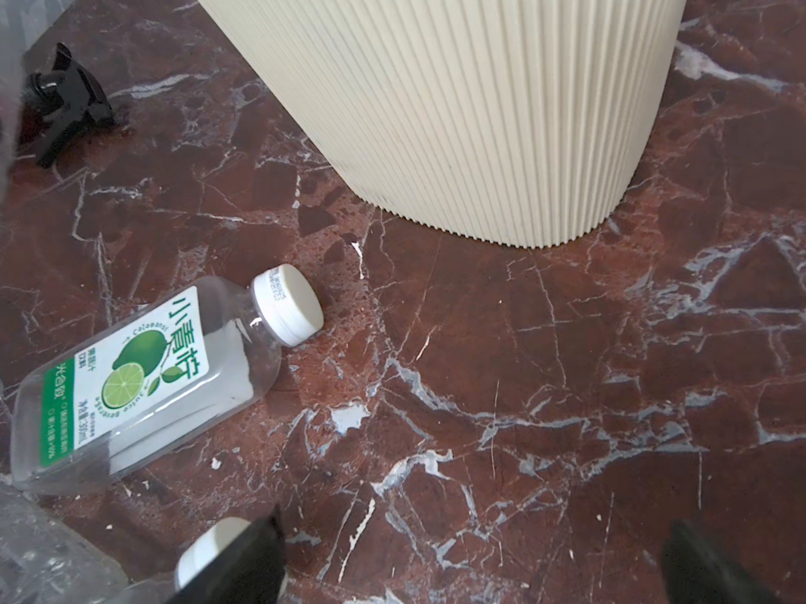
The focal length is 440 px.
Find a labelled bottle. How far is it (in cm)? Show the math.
Position in the image: (180, 365)
Opposite edges: (126, 320), (192, 438)
Size in pixels = sqrt((192 - 126)^2 + (438 - 320)^2) = 135 px
Real size: about 7.0 cm
Depth = focal length * real size / size in pixels = 440 * 7.0 / 135 = 22.8 cm
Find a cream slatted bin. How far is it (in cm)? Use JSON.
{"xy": [460, 35], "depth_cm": 13.1}
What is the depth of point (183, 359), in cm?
21.7
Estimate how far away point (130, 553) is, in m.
0.227
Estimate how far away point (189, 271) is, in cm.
29.8
